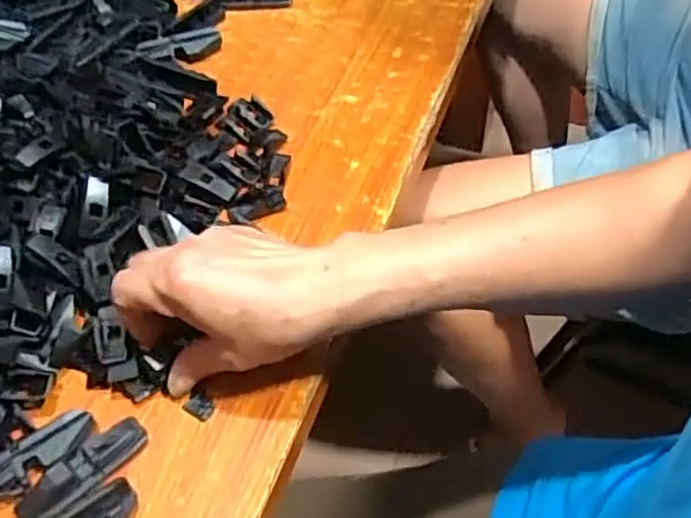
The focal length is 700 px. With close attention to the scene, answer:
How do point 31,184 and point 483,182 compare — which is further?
point 483,182

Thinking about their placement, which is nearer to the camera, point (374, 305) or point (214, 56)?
point (374, 305)

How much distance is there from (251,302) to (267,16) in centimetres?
38.6

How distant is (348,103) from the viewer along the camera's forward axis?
583mm

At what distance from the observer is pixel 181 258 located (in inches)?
14.77

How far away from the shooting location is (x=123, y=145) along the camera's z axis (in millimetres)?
521

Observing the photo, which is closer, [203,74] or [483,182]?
[203,74]

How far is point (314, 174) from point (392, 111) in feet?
0.304

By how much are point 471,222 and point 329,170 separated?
18.2 cm

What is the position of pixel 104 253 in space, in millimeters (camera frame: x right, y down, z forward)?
(-153, -3, 457)

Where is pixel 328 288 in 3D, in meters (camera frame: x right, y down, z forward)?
(-0.009, 0.015, 0.365)

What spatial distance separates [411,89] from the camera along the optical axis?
0.591 metres

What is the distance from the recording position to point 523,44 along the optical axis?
0.924m

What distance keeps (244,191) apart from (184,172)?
0.044 meters

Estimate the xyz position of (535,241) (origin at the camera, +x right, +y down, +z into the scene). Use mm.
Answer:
(100, -9, 365)

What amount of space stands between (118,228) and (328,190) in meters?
0.149

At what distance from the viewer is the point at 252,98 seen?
1.901 ft

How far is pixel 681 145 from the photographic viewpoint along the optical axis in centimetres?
63.6

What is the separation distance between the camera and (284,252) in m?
0.385

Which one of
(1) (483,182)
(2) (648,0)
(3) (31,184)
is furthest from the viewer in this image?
(2) (648,0)

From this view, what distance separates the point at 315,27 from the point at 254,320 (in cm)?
38.1

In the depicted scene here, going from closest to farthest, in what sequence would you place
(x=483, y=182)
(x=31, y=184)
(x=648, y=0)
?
(x=31, y=184)
(x=483, y=182)
(x=648, y=0)

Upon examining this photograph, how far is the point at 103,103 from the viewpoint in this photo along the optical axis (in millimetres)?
551
